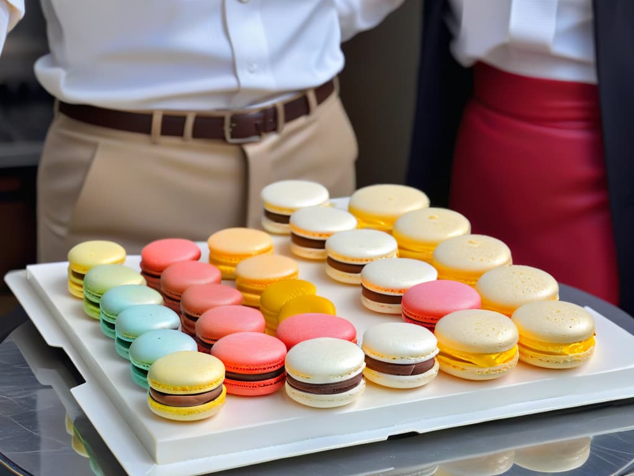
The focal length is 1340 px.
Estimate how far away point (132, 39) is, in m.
1.125
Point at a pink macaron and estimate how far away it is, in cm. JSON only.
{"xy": [314, 328], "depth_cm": 85.0}
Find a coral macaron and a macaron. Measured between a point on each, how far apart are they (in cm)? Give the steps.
Coral macaron: pixel (252, 363), depth: about 80.4 cm
Macaron: pixel (555, 334), depth: about 84.1 cm
Offset in the image plane: about 18.8 cm
Depth offset = 84.1 - 80.4 = 3.7 cm
Total distance = sqrt(offset in the image plane^2 + depth offset^2) = sqrt(18.8^2 + 3.7^2) = 19.2 cm
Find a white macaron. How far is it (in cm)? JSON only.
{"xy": [399, 354], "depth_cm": 81.4}
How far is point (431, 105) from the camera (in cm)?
133.6
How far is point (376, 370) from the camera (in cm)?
82.3
